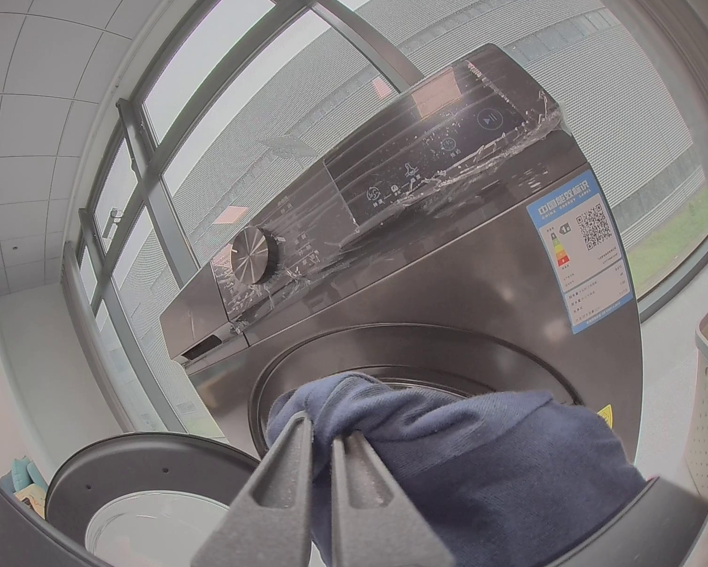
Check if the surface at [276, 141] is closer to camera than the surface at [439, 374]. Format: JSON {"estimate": false}
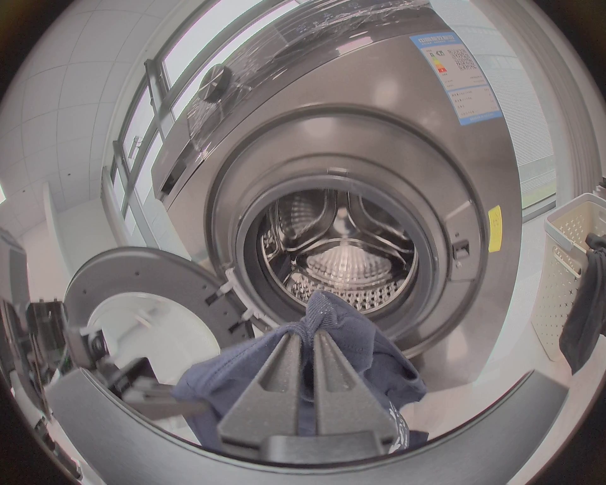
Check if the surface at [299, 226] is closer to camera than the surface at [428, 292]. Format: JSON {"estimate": false}
